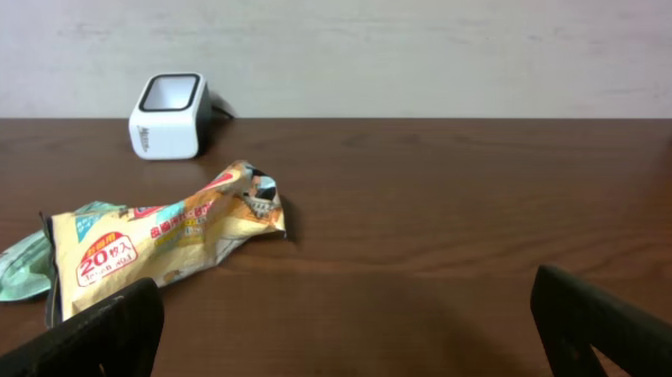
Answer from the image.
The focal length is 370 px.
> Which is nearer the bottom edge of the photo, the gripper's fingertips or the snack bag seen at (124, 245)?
The gripper's fingertips.
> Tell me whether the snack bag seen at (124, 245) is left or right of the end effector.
Left.
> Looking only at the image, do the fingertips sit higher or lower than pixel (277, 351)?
Higher.
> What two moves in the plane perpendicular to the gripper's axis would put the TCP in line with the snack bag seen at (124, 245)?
Left by 15.1 centimetres and down by 8.1 centimetres.
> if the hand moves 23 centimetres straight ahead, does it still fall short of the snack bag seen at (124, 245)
No.
